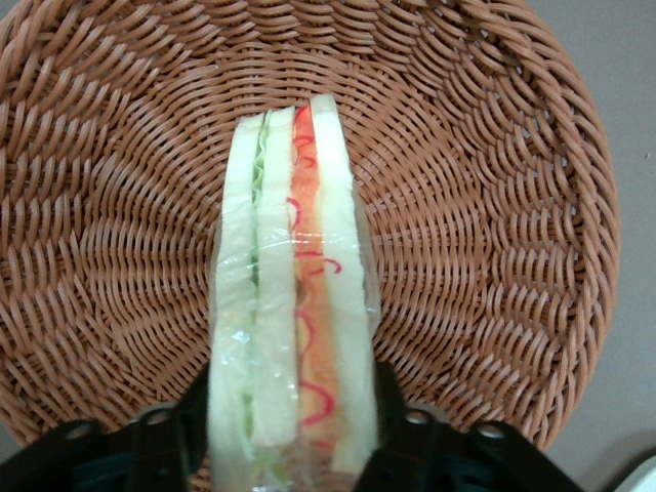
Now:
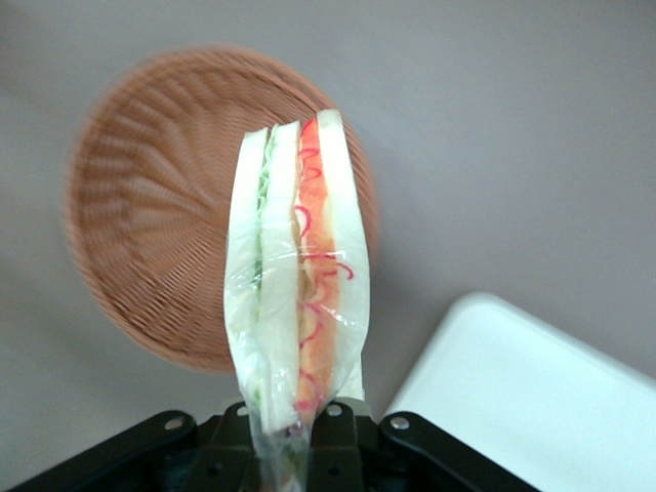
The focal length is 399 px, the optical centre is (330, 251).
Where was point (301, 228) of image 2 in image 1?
moved
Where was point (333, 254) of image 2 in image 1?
moved
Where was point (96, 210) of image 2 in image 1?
[17, 210]
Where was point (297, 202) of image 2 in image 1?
moved
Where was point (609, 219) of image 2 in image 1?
out of view
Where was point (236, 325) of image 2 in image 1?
moved
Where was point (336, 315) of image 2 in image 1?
moved
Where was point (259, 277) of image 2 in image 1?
moved
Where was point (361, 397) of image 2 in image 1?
moved
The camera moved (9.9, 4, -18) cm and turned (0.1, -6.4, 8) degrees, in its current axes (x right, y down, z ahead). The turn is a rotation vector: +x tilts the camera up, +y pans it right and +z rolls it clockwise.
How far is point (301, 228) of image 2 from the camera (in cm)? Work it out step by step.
In image 1: it moved, so can't triangulate
Depth ≈ 14.9 cm
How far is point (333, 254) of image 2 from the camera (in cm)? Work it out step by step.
In image 1: it moved, so can't triangulate
Depth ≈ 14.3 cm
